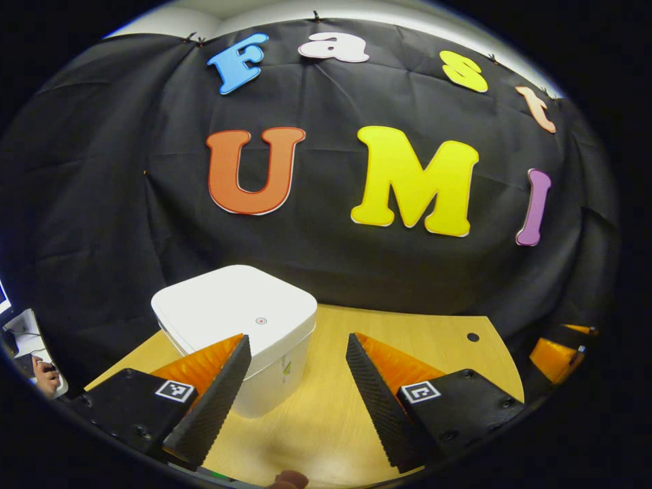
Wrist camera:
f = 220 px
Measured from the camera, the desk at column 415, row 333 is 0.586 meters away.
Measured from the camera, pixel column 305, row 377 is 0.407 meters away.
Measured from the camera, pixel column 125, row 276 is 0.512 meters away.
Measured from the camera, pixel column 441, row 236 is 0.518 meters away.
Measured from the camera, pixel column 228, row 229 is 0.577 meters away.
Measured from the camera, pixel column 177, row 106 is 0.476 meters away.
